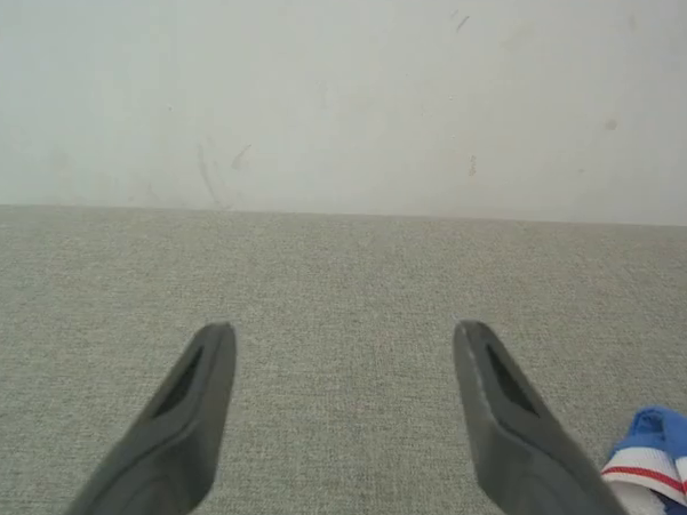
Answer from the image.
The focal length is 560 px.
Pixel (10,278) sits 35 cm from the camera.
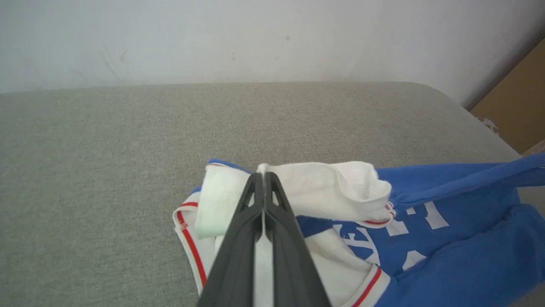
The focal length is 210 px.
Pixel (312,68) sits 57 cm from the camera.
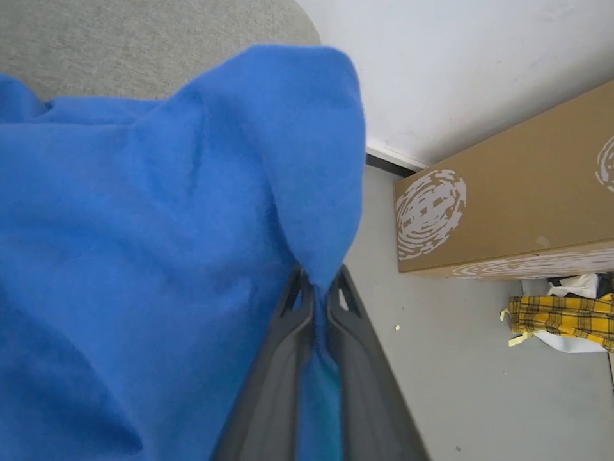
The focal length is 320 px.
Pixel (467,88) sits 54 cm from the camera.
